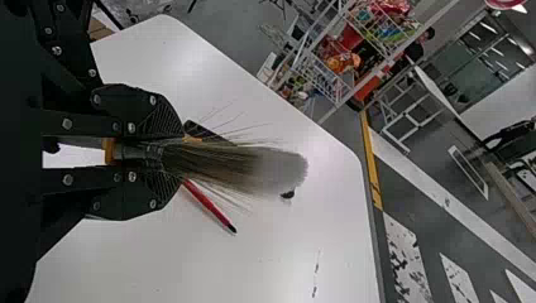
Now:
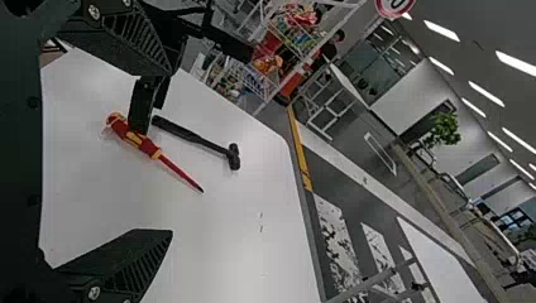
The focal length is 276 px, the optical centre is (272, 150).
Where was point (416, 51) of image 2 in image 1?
[528, 51]
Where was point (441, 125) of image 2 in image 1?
out of view
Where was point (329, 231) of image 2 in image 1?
[399, 259]
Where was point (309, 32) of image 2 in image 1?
[398, 23]
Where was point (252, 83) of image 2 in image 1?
[322, 85]
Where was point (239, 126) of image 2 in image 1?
[302, 135]
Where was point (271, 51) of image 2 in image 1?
[347, 49]
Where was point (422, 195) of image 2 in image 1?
[524, 227]
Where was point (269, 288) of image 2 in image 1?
out of view
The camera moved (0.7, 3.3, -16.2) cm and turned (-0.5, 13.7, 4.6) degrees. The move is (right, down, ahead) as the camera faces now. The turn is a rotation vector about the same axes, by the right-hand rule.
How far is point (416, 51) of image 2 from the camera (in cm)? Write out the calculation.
Match in image 1: (528, 51)
Lens distortion: small
Without the rotation = (528, 51) rotated by (0.5, -13.7, -4.6) degrees = (420, 49)
Parallax in x = 420 − 416 = 4 px, too small to triangulate
Depth ≈ 647.1 cm
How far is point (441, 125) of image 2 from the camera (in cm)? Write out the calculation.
Match in image 1: out of view, so can't triangulate
Depth ≈ 693.5 cm
